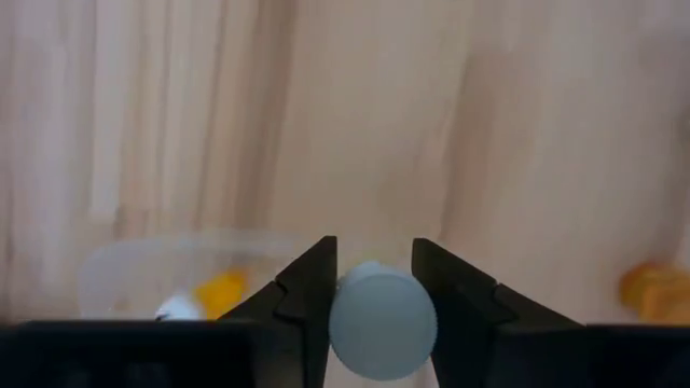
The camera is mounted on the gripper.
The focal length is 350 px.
1. 40 mm — is pixel 417,307 closer than that to the camera? Return a boolean.
false
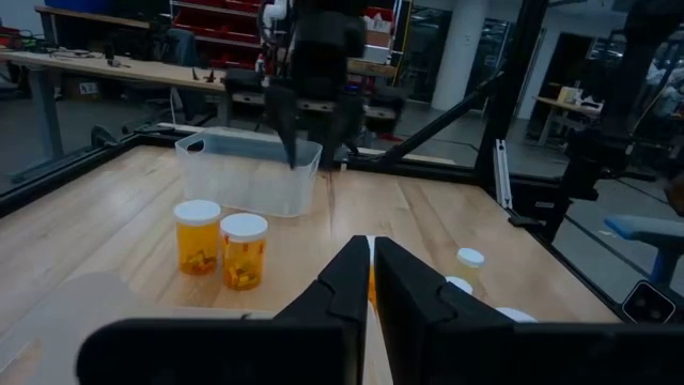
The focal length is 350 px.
2. 3000 mm — is pixel 554,88 closer than that to the camera? Return a boolean.
false
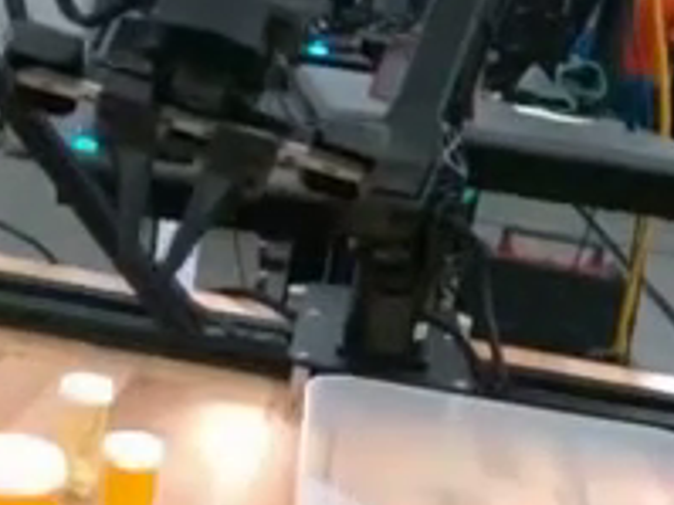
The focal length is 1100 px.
3. 540 mm — is pixel 425,330 closer than that to the camera? Return a boolean.
false
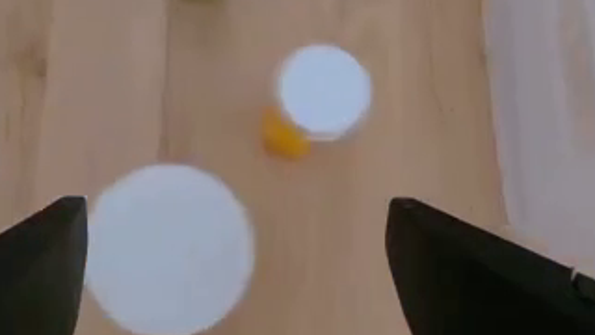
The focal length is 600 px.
4. 300 mm — is pixel 149,304 closer than that to the camera? Return a boolean.
true
